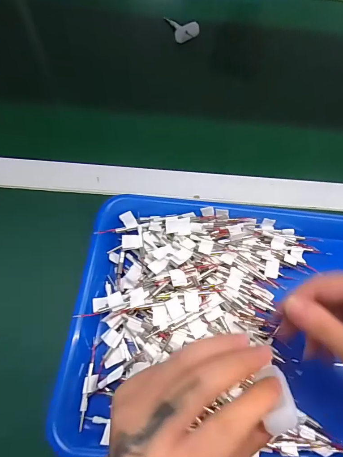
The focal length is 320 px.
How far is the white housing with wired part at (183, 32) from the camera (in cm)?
52.1
